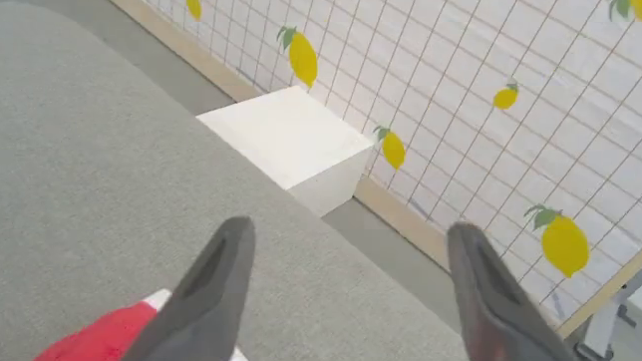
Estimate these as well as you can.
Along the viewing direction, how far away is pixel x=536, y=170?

0.773 meters

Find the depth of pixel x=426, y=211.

0.940 meters

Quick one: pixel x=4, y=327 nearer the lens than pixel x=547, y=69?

yes

